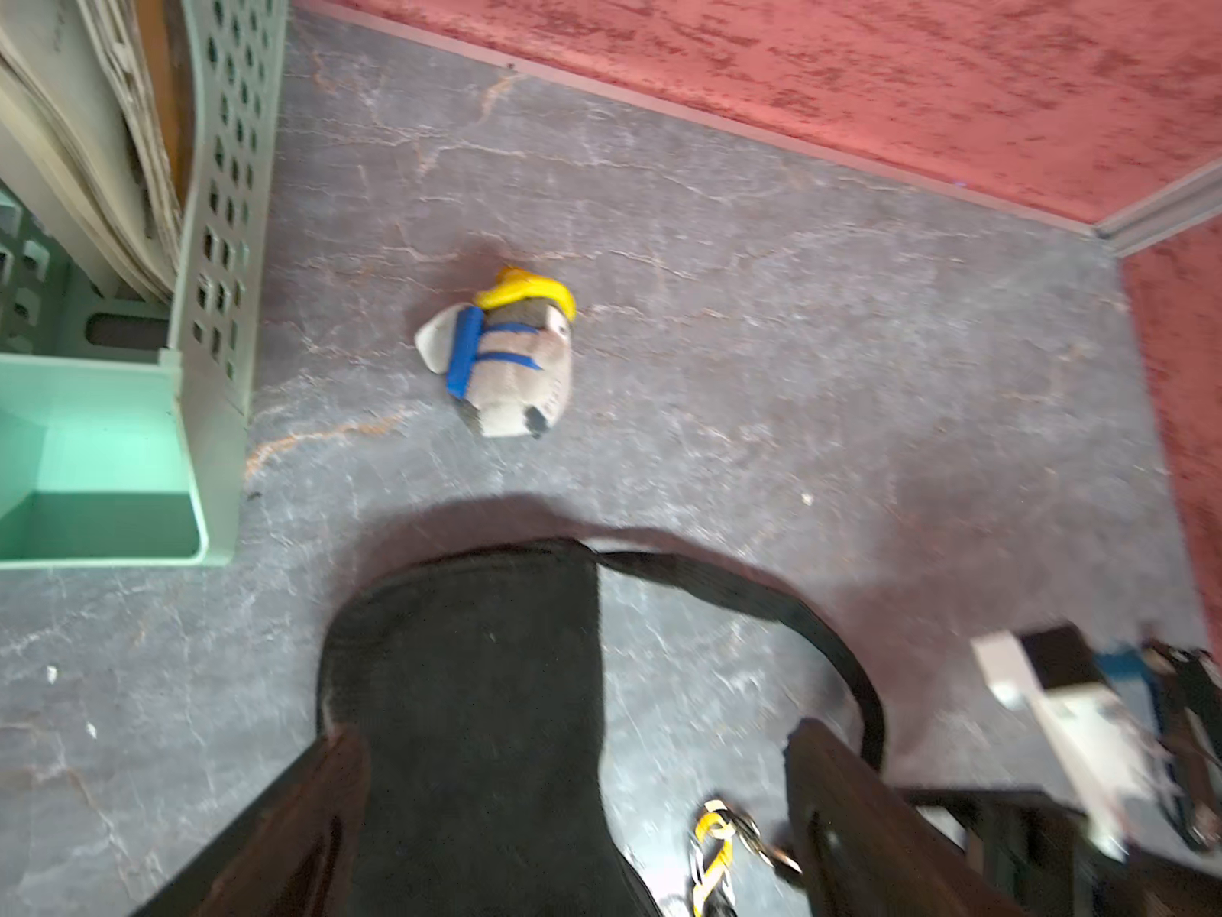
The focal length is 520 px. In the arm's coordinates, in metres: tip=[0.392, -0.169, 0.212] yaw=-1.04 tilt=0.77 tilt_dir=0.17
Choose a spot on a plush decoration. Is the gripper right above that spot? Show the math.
Plush decoration: pixel (512, 361)
Going straight down, the gripper lands at: (464, 653)
Error right in the picture ≈ 0.015 m
Error up in the picture ≈ 0.133 m
Picture right, in the arm's axes = (cos(yaw), sin(yaw)) = (cos(-1.04), sin(-1.04)) = (0.506, -0.862)
Picture up, in the arm's axes = (-sin(yaw), cos(yaw)) = (0.862, 0.506)
Move = error right × picture right + error up × picture up = 0.015 × (0.506, -0.862) + 0.133 × (0.862, 0.506) = (0.122, 0.054) m
Target = tip + move = (0.392, -0.169) + (0.122, 0.054) = (0.514, -0.115) m
Distance to move = √(0.122² + 0.054²) = 0.133 m
Lined up (within 0.02 m)? 0.133 ≥ 0.02, so no
